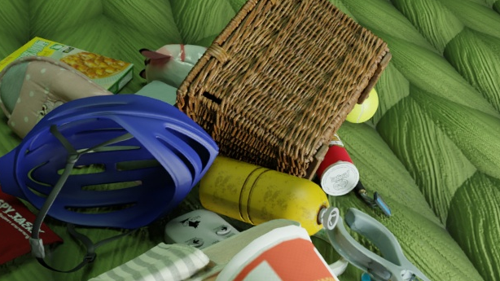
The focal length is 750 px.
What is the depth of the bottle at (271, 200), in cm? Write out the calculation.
Edges: (201, 181), (321, 213)
Real size ~ 14.6 cm
Size in pixels = sqrt((321 - 201)**2 + (213 - 181)**2) = 124 px
Distance from the camera = focal length * real size / size in pixels = 750 * 14.6 / 124 = 88.3 cm
